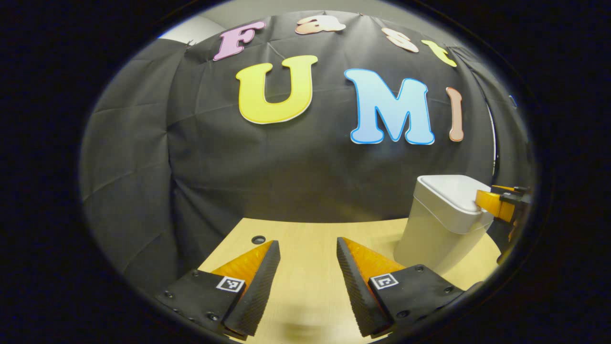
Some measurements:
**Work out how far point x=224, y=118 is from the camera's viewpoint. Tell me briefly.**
53.1 cm or so.

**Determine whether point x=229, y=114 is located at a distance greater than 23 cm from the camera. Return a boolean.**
true

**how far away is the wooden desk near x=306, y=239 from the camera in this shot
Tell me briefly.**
I'd say 55.0 cm.

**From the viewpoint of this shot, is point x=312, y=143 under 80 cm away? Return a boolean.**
true

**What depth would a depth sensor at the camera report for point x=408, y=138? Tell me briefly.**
45.9 cm, roughly.

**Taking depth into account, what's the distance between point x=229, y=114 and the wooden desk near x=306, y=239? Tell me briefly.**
Roughly 64.5 cm in a straight line.

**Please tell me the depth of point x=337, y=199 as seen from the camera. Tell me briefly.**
Depth: 57.7 cm.

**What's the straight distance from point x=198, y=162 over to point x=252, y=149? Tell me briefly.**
Around 31.5 cm.

